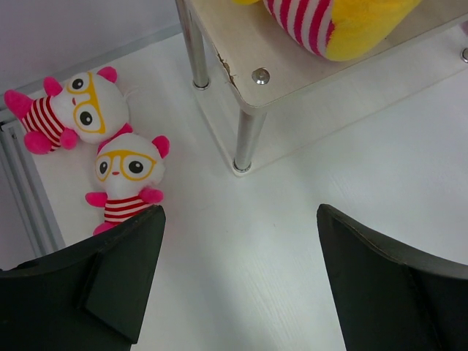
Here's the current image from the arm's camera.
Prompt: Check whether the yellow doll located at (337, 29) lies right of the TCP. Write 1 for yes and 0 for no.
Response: 1

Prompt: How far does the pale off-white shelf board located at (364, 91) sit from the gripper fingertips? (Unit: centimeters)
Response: roughly 45 cm

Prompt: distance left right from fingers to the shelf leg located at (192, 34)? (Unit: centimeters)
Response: left: 6 cm

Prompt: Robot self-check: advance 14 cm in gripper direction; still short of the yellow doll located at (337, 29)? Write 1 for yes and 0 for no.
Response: 0

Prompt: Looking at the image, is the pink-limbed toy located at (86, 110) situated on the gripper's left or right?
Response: left

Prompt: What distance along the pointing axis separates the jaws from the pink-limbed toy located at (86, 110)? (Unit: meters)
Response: roughly 0.30 m

